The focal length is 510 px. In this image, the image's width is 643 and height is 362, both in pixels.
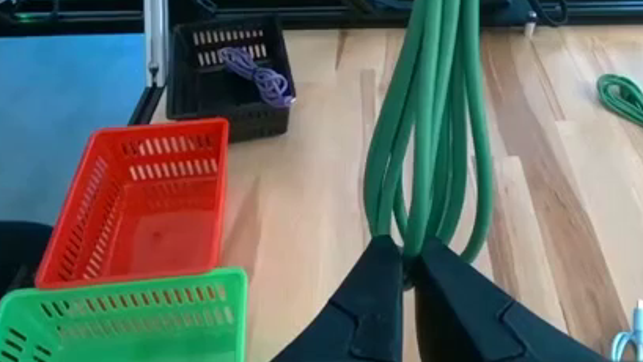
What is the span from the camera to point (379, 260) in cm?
9.1

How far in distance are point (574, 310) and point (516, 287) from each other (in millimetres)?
43

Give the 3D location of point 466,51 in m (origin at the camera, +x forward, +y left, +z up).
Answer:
(0.105, -0.031, 0.027)

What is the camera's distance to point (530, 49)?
567 mm

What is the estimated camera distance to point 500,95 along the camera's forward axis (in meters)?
0.518

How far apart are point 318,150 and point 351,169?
40 mm

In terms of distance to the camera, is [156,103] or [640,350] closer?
[640,350]

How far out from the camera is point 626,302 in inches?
13.85

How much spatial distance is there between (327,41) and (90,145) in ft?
0.985

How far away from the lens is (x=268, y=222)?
432 millimetres

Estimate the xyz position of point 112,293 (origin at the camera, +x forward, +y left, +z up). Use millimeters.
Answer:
(340, 133, -72)

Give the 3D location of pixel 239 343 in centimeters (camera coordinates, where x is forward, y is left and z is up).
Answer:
(31.1, 4.8, -9.7)

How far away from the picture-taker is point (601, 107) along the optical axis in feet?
1.612

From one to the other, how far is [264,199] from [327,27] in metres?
0.277

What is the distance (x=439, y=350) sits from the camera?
7.6cm

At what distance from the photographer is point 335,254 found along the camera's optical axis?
405mm

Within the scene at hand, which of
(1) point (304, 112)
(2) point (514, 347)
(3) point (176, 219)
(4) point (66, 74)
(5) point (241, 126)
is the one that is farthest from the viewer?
(4) point (66, 74)

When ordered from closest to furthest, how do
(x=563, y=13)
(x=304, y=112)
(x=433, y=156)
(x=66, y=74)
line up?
(x=433, y=156)
(x=304, y=112)
(x=563, y=13)
(x=66, y=74)

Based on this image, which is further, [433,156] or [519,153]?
[519,153]

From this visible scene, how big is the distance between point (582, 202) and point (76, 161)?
1.660 meters

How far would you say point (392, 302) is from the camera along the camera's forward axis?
0.073m

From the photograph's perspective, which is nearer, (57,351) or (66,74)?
(57,351)

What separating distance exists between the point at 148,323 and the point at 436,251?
311 mm
